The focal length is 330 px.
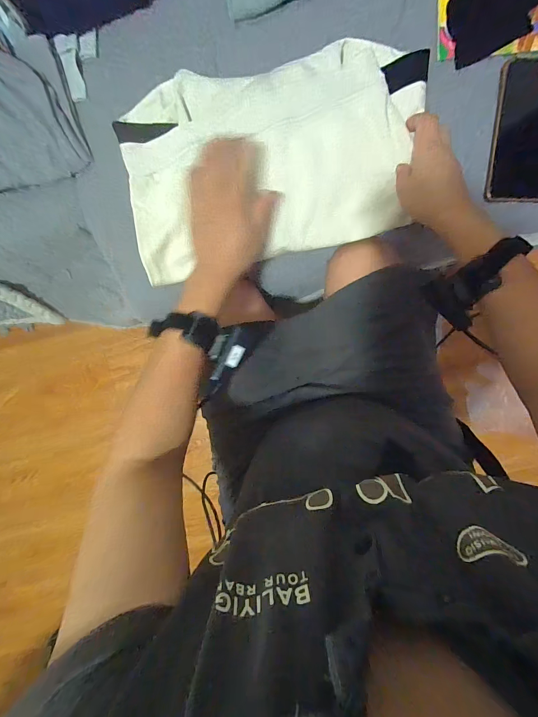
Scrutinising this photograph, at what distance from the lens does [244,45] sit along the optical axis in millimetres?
439

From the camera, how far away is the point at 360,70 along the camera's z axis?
1.348 ft

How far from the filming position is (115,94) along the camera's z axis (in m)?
0.457

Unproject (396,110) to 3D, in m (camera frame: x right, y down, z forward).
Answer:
(0.161, -0.314, 0.412)

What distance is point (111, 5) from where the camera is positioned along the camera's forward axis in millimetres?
426

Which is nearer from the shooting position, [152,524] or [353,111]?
[152,524]

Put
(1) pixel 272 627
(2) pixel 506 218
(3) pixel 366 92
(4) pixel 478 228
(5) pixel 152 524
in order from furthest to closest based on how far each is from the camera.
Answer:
1. (2) pixel 506 218
2. (3) pixel 366 92
3. (4) pixel 478 228
4. (5) pixel 152 524
5. (1) pixel 272 627

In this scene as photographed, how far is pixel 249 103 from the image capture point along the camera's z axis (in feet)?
1.378

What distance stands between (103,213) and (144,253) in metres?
0.120

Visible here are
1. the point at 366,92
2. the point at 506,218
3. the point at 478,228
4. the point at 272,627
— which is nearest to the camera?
the point at 272,627

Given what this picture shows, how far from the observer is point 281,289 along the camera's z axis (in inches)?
21.94

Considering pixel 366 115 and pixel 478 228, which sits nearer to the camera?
pixel 478 228

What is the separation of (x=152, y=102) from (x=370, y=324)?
1.391 ft

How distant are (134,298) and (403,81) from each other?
1.576 ft

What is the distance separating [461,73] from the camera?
0.417 metres

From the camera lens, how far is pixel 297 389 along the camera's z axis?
47.3cm

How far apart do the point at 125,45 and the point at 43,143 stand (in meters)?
0.175

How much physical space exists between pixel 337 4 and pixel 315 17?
0.031 metres

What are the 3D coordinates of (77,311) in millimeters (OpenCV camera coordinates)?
(-463, -113, 786)

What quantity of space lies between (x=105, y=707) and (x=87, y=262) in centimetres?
63.1

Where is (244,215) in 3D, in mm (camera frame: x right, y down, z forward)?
(-28, -164, 373)

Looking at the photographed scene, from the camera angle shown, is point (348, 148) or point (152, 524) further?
point (348, 148)

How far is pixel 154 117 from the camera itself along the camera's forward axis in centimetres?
44.3
